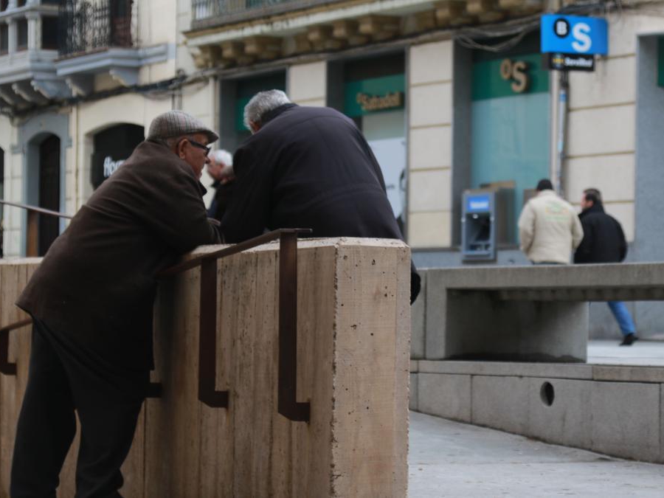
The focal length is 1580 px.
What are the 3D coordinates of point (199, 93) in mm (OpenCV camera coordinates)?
(-2093, -2460, 24947)

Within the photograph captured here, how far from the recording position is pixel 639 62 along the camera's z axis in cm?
1788

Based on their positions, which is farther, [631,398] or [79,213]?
[631,398]

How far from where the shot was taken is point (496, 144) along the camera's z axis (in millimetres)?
19866

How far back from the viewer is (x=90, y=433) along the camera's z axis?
5722 mm

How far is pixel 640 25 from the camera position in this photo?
1783 centimetres

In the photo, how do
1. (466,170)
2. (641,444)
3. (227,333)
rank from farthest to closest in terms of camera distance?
1. (466,170)
2. (641,444)
3. (227,333)

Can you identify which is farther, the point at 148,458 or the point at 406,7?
the point at 406,7

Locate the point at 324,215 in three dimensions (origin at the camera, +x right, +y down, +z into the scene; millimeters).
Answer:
(-28, -125, 5793)

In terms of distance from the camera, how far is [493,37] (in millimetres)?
19679

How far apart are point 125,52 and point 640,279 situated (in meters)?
17.8

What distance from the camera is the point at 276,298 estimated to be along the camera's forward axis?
499 cm

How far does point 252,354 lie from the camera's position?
5.14 meters

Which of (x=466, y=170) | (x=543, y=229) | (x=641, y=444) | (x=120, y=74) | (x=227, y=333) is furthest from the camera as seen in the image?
(x=120, y=74)

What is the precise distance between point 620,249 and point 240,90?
957cm

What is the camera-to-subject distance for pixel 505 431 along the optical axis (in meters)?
10.6

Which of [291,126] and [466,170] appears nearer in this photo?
[291,126]

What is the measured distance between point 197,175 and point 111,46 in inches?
824

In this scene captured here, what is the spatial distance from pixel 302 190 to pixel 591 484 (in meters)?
3.12

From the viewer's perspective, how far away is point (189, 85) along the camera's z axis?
25104 millimetres

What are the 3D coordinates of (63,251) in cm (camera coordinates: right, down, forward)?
(-99, 1, 582)

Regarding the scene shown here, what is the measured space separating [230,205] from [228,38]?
17922 millimetres

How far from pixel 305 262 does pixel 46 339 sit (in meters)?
1.46
